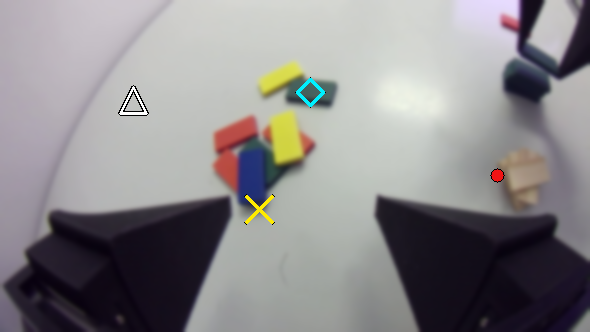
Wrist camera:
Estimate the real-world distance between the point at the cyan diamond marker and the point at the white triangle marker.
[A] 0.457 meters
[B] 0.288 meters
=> [B] 0.288 meters
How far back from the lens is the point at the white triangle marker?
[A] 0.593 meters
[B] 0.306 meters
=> [B] 0.306 meters
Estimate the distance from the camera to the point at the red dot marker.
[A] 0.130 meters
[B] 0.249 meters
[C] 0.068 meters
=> [A] 0.130 meters
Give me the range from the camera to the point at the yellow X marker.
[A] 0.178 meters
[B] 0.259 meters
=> [A] 0.178 meters
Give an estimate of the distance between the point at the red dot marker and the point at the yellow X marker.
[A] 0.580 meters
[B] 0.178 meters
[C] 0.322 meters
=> [B] 0.178 meters
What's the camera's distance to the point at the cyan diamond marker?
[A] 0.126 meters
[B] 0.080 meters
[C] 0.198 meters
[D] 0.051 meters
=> [C] 0.198 meters
